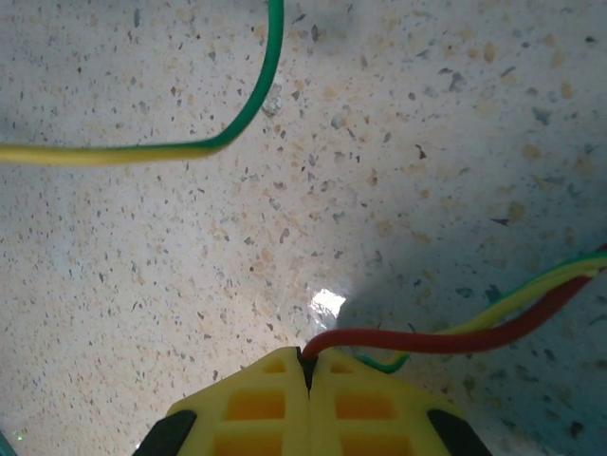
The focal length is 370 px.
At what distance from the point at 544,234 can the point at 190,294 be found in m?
0.11

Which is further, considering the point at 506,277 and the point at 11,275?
the point at 11,275

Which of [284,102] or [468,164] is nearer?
[468,164]

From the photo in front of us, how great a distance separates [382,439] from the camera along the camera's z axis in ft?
0.19

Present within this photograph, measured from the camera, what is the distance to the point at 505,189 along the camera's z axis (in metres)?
0.07

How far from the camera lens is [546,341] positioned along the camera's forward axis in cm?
7.3

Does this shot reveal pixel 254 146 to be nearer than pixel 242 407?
No

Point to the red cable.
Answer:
(455, 337)

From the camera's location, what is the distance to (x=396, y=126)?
8.3 centimetres

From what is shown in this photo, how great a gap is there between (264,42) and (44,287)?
0.18 meters

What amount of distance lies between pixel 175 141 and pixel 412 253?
8.4cm

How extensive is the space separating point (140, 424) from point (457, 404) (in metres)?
0.14

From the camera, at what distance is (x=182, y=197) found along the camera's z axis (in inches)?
4.92

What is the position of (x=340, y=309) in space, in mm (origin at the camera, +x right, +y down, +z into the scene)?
(9, 20, 98)

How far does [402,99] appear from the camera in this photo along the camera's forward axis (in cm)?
8.1

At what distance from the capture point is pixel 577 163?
0.217ft

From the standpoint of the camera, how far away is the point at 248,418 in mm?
73

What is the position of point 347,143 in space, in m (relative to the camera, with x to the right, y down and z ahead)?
(0.010, -0.021, 0.090)
